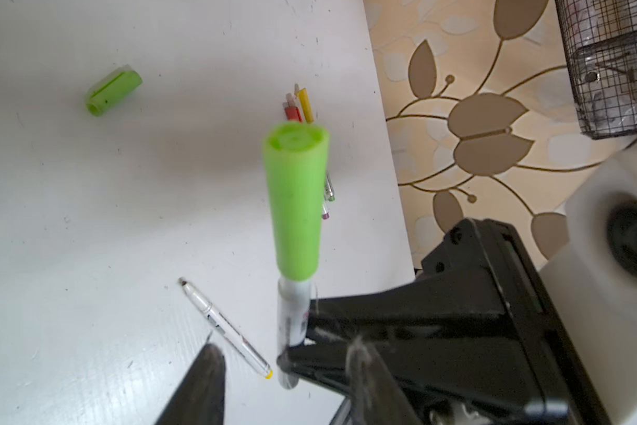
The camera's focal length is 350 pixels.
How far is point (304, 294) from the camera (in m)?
0.109
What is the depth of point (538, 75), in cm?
61.1
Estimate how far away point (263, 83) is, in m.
0.383
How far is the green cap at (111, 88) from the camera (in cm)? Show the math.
Actual span ≈ 4.0 cm
Opposite edges: (87, 108), (134, 71)
Span in the image = √((134 - 87)² + (108 - 71)²) = 60 px
Depth = focal length · actual span / span in the image = 350 · 4.0 / 60 = 23.3 cm
